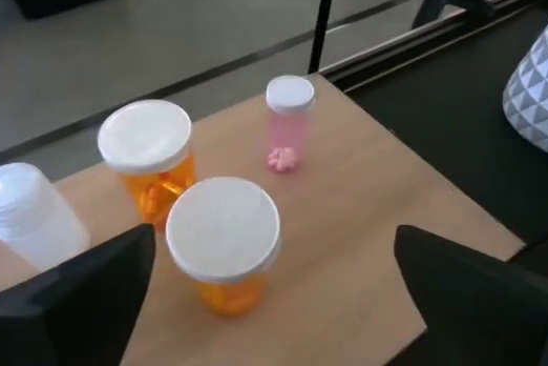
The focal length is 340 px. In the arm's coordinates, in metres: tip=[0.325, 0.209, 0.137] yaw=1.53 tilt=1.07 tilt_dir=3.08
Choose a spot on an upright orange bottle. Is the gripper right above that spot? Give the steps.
Upright orange bottle: at (224, 240)
Where the gripper would land: (272, 268)
Gap right in the picture ≈ -0.018 m
Gap up in the picture ≈ 0.009 m
Picture right, in the arm's axes = (cos(yaw), sin(yaw)) = (cos(1.53), sin(1.53)) = (0.041, 0.999)
Picture up, in the arm's axes = (-sin(yaw), cos(yaw)) = (-0.999, 0.041)
Move = gap right × picture right + gap up × picture up = -0.018 × (0.041, 0.999) + 0.009 × (-0.999, 0.041) = (-0.010, -0.018) m
New position = tip + move = (0.325, 0.209) + (-0.010, -0.018) = (0.315, 0.191) m
Distance to move = √((-0.010)² + (-0.018)²) = 0.021 m
Lined up (within 0.02 m)? 0.021 ≥ 0.02, so no
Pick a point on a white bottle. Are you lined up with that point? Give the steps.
White bottle: at (18, 209)
Where the gripper would land: (272, 268)
Gap right in the picture ≈ -0.110 m
Gap up in the picture ≈ 0.029 m
Picture right, in the arm's axes = (cos(yaw), sin(yaw)) = (cos(1.53), sin(1.53)) = (0.041, 0.999)
Picture up, in the arm's axes = (-sin(yaw), cos(yaw)) = (-0.999, 0.041)
Move = gap right × picture right + gap up × picture up = -0.110 × (0.041, 0.999) + 0.029 × (-0.999, 0.041) = (-0.033, -0.109) m
New position = tip + move = (0.325, 0.209) + (-0.033, -0.109) = (0.292, 0.100) m
Distance to move = √((-0.033)² + (-0.109)²) = 0.114 m
Lined up (within 0.02 m)? 0.114 ≥ 0.02, so no
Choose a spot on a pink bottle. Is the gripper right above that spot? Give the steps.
Pink bottle: at (288, 125)
Where the gripper would land: (272, 268)
Gap right in the picture ≈ 0.014 m
Gap up in the picture ≈ 0.095 m
Picture right, in the arm's axes = (cos(yaw), sin(yaw)) = (cos(1.53), sin(1.53)) = (0.041, 0.999)
Picture up, in the arm's axes = (-sin(yaw), cos(yaw)) = (-0.999, 0.041)
Move = gap right × picture right + gap up × picture up = 0.014 × (0.041, 0.999) + 0.095 × (-0.999, 0.041) = (-0.094, 0.018) m
New position = tip + move = (0.325, 0.209) + (-0.094, 0.018) = (0.231, 0.227) m
Distance to move = √((-0.094)² + 0.018²) = 0.096 m
Lined up (within 0.02 m)? 0.096 ≥ 0.02, so no
